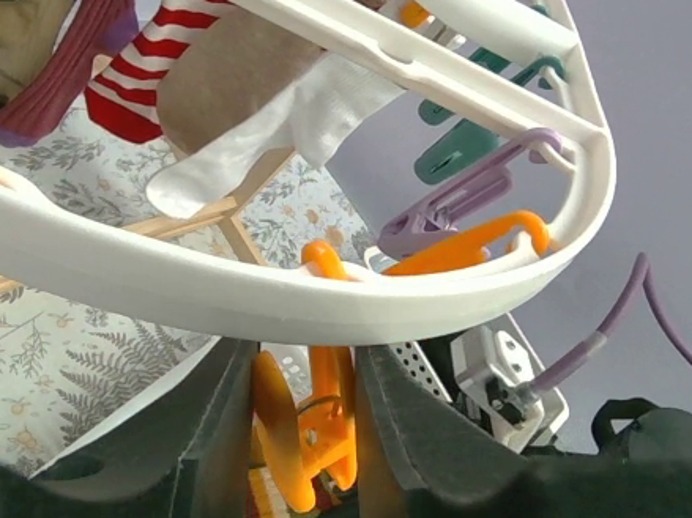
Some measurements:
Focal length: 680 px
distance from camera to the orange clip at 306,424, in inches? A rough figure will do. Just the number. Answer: 5
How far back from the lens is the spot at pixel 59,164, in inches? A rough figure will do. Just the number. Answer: 27
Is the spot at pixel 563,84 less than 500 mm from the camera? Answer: yes
